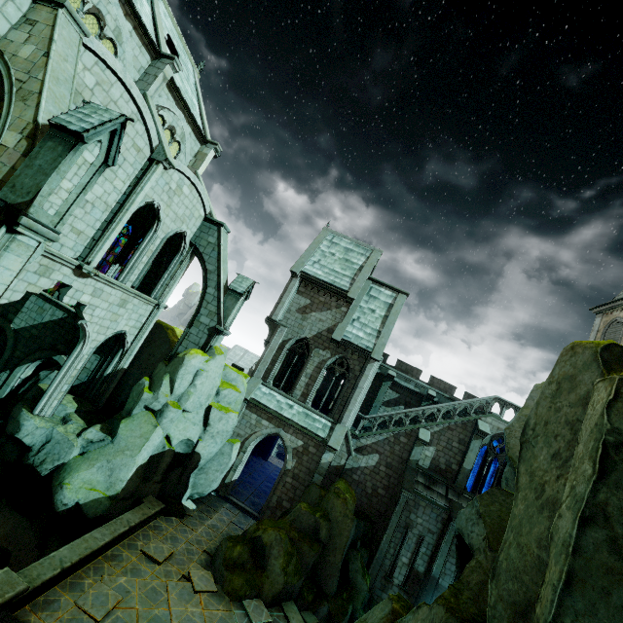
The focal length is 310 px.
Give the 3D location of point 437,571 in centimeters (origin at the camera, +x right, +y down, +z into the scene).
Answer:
(729, 1506, 1802)

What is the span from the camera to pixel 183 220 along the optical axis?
1866 centimetres

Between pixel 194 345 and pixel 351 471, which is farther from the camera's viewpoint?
pixel 351 471

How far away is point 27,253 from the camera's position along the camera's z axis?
745 cm

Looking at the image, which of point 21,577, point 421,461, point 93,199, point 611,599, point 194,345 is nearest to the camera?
point 611,599

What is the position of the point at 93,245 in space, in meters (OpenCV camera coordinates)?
(-9.60, -2.90, 13.74)

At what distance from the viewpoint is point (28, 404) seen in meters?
15.9

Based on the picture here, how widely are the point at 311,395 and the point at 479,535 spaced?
606 inches

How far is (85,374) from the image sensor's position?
18531 mm

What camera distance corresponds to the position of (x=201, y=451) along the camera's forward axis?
17.2m

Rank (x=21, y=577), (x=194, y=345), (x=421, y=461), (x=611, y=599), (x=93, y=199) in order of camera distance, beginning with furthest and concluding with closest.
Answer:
(x=421, y=461) > (x=194, y=345) > (x=93, y=199) > (x=21, y=577) > (x=611, y=599)

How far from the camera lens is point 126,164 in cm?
1386

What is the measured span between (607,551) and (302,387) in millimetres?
19678

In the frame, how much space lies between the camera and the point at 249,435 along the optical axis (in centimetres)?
2111

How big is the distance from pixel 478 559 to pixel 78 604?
1181cm

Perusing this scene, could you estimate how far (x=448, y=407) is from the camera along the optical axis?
21547mm

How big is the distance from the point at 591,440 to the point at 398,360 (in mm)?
25533

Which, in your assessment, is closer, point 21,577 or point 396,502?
point 21,577

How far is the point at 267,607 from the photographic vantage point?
43.1ft

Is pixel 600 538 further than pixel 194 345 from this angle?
No

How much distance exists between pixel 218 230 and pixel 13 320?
566 inches

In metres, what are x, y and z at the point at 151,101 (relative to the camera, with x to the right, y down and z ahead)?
(-8.15, -10.68, 15.85)

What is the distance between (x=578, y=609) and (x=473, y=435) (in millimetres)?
19891
